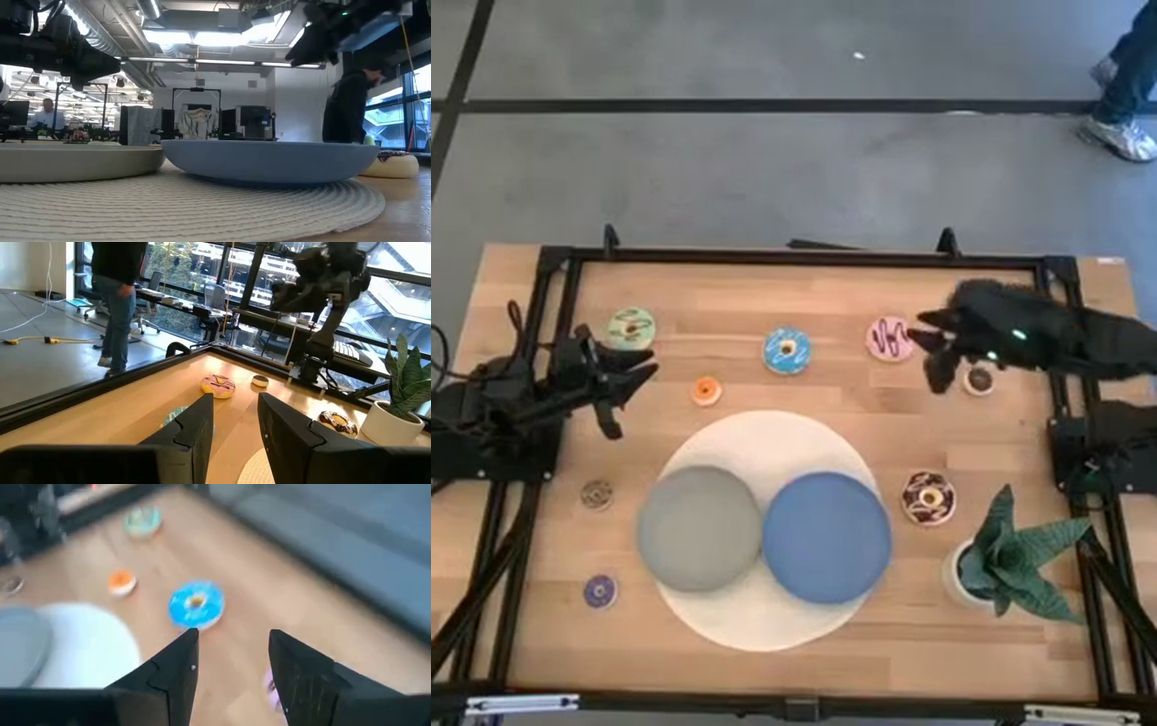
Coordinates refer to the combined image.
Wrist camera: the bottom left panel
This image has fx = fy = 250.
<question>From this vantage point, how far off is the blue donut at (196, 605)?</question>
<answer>Depth: 37 centimeters.</answer>
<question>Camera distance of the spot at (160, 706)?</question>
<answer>Looks like 6 centimeters.</answer>
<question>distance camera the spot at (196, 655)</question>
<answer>Its depth is about 9 centimeters.</answer>
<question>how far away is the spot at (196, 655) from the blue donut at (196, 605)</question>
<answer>roughly 28 centimeters</answer>
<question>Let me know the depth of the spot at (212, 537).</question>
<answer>Maybe 50 centimeters.</answer>
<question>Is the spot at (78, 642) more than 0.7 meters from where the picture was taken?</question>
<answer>No</answer>
